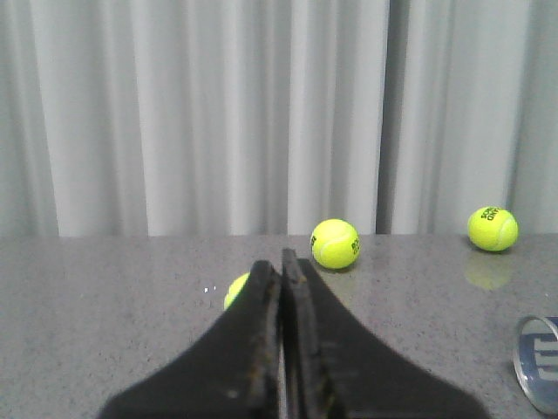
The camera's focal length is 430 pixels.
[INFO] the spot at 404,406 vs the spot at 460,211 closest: the spot at 404,406
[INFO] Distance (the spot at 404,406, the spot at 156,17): 66.6 cm
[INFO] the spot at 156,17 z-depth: 62.7 cm
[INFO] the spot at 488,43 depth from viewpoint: 65.2 cm
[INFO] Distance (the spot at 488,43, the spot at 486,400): 51.3 cm
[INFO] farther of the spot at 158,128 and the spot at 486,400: the spot at 158,128
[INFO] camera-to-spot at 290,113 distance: 66.5 cm
